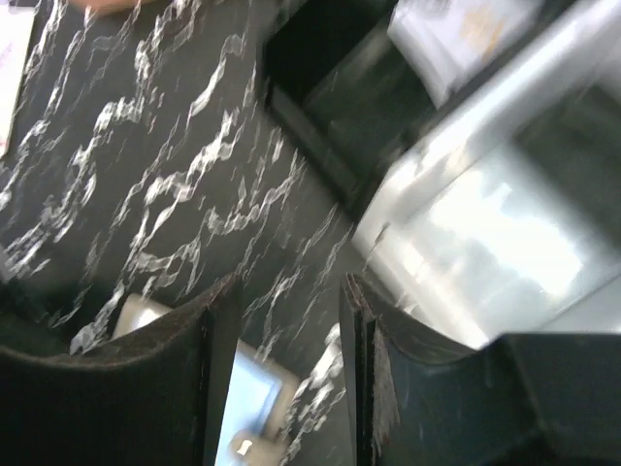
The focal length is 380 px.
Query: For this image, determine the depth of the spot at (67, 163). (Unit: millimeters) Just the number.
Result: 402
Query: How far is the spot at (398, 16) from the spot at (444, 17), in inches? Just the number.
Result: 1.2
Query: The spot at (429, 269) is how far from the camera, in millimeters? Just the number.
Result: 214
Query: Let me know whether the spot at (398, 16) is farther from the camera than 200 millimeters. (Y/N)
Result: Y
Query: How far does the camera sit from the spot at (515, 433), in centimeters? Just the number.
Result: 3.5
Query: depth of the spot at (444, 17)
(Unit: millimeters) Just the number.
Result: 245
